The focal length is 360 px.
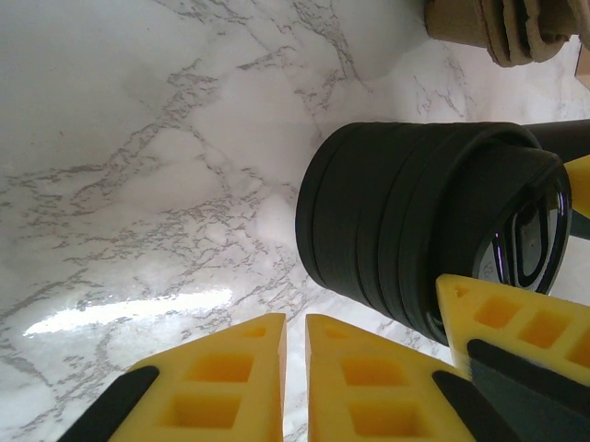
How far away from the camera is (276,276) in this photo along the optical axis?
0.161 meters

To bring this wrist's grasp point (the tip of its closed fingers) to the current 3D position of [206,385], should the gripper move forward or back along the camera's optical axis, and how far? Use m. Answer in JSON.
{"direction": "back", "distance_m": 0.035}

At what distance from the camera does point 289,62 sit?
0.144 metres

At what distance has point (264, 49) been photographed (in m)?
0.134

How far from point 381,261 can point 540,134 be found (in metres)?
0.178

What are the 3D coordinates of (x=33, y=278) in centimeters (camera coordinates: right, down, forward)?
(-7.1, 1.6, 9.8)

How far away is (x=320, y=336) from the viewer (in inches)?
3.03

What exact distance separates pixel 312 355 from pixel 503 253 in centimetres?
8.1

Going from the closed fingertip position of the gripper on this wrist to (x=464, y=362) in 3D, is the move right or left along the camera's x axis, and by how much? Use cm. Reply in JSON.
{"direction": "right", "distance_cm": 4.0}

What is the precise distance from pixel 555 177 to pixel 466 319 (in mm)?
65

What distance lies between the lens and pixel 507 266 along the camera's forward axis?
0.393 feet

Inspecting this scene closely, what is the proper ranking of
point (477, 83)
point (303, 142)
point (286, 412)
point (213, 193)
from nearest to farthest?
point (213, 193)
point (303, 142)
point (286, 412)
point (477, 83)

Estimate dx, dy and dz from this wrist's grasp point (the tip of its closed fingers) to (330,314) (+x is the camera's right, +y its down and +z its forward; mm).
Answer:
(19, 21, 99)

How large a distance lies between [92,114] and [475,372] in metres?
0.119

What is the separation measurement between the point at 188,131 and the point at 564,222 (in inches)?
5.68

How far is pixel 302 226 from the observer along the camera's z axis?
161 mm

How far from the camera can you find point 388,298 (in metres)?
0.137

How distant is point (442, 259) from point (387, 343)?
5.2cm

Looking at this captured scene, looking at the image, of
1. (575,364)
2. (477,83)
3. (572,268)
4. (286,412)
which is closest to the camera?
(575,364)

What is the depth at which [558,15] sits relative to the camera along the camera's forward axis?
147 millimetres

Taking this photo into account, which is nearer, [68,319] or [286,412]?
[68,319]

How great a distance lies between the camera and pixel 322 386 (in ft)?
0.198

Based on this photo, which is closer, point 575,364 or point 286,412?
point 575,364

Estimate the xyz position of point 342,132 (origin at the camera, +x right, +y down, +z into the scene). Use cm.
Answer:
(2.2, -4.0, 16.6)

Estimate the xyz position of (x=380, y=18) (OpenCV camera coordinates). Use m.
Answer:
(0.042, -0.099, 0.176)

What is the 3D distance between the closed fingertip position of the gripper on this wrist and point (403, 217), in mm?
54

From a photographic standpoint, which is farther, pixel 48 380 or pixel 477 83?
pixel 477 83
